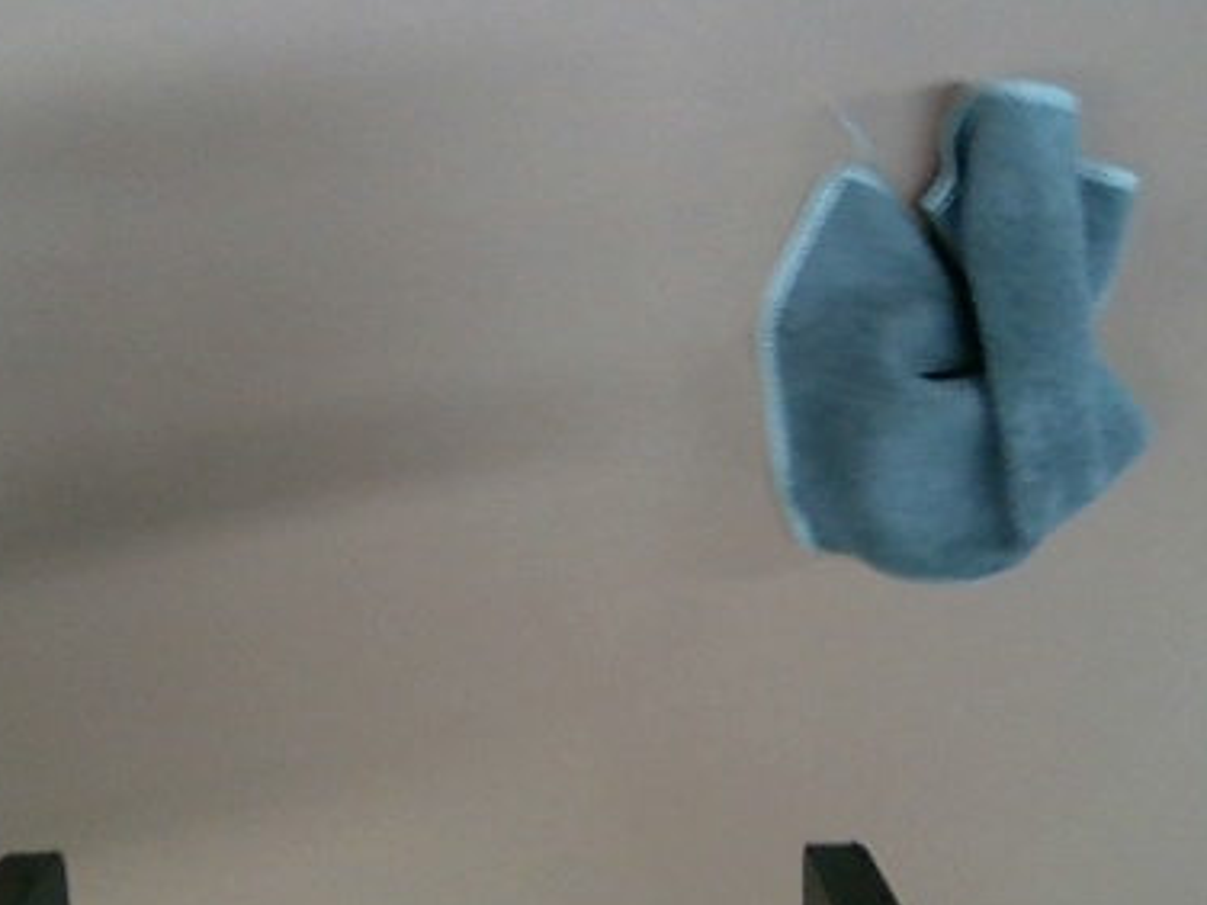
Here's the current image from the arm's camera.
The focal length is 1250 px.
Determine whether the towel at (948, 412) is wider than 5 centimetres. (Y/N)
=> Y
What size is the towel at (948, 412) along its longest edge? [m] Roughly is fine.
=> About 0.16 metres.
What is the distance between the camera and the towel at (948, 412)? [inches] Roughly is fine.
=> Roughly 17 inches from the viewpoint.
